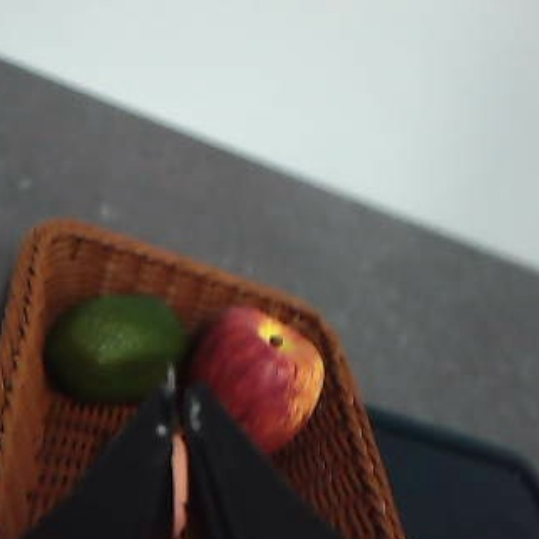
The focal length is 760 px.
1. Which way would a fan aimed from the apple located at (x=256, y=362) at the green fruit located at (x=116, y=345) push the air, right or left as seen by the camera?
Left.
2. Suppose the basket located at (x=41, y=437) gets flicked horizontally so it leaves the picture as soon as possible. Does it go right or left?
Left.
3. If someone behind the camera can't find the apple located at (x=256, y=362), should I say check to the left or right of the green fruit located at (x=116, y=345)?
Right.
